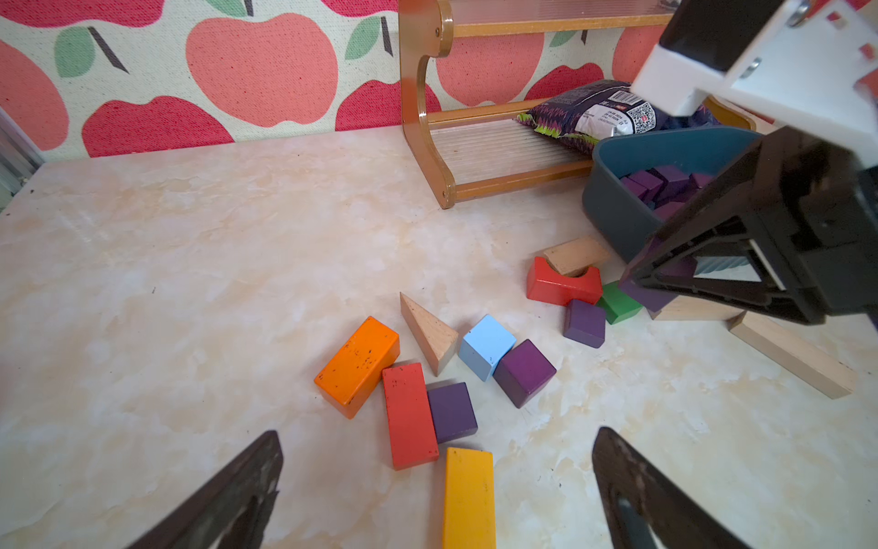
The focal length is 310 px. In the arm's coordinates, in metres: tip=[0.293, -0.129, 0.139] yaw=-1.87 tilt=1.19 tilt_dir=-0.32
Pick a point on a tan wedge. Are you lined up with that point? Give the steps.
Tan wedge: pixel (427, 334)
Going straight down, the gripper lands at: (424, 500)
Error right in the picture: about 0.000 m
Error up in the picture: about 0.093 m
Picture right, in the arm's axes = (cos(yaw), sin(yaw)) = (cos(-1.87), sin(-1.87)) = (-0.295, -0.956)
Picture up, in the arm's axes = (-sin(yaw), cos(yaw)) = (0.956, -0.295)
Move = error right * picture right + error up * picture up = 0.000 * (-0.295, -0.956) + 0.093 * (0.956, -0.295) = (0.089, -0.027) m
New position = tip + move = (0.293, -0.129) + (0.089, -0.027) = (0.382, -0.156) m
Distance to move = sqrt(0.089^2 + (-0.027)^2) = 0.093 m
Lined up (within 0.02 m)? 0.093 >= 0.02, so no
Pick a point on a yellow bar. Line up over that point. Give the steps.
Yellow bar: pixel (468, 498)
Going straight down, the gripper lands at: (424, 500)
Error right in the picture: about 0.024 m
Error up in the picture: about -0.001 m
Picture right, in the arm's axes = (cos(yaw), sin(yaw)) = (cos(-1.87), sin(-1.87)) = (-0.295, -0.956)
Picture up, in the arm's axes = (-sin(yaw), cos(yaw)) = (0.956, -0.295)
Move = error right * picture right + error up * picture up = 0.024 * (-0.295, -0.956) + (-0.001) * (0.956, -0.295) = (-0.008, -0.023) m
New position = tip + move = (0.293, -0.129) + (-0.008, -0.023) = (0.285, -0.152) m
Distance to move = sqrt((-0.008)^2 + (-0.023)^2) = 0.024 m
Already lined up (within 0.02 m)? 0.024 >= 0.02, so no
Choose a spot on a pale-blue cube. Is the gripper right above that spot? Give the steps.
Pale-blue cube: pixel (485, 347)
Going straight down, the gripper lands at: (424, 500)
Error right in the picture: about 0.043 m
Error up in the picture: about 0.083 m
Picture right, in the arm's axes = (cos(yaw), sin(yaw)) = (cos(-1.87), sin(-1.87)) = (-0.295, -0.956)
Picture up, in the arm's axes = (-sin(yaw), cos(yaw)) = (0.956, -0.295)
Move = error right * picture right + error up * picture up = 0.043 * (-0.295, -0.956) + 0.083 * (0.956, -0.295) = (0.067, -0.066) m
New position = tip + move = (0.293, -0.129) + (0.067, -0.066) = (0.360, -0.195) m
Distance to move = sqrt(0.067^2 + (-0.066)^2) = 0.094 m
Lined up (within 0.02 m)? 0.094 >= 0.02, so no
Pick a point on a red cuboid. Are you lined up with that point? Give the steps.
Red cuboid: pixel (408, 415)
Going straight down, the gripper lands at: (424, 500)
Error right in the picture: about -0.013 m
Error up in the picture: about 0.042 m
Picture right, in the arm's axes = (cos(yaw), sin(yaw)) = (cos(-1.87), sin(-1.87)) = (-0.295, -0.956)
Picture up, in the arm's axes = (-sin(yaw), cos(yaw)) = (0.956, -0.295)
Move = error right * picture right + error up * picture up = -0.013 * (-0.295, -0.956) + 0.042 * (0.956, -0.295) = (0.044, 0.000) m
New position = tip + move = (0.293, -0.129) + (0.044, 0.000) = (0.337, -0.129) m
Distance to move = sqrt(0.044^2 + 0.000^2) = 0.044 m
Lined up (within 0.02 m)? 0.044 >= 0.02, so no
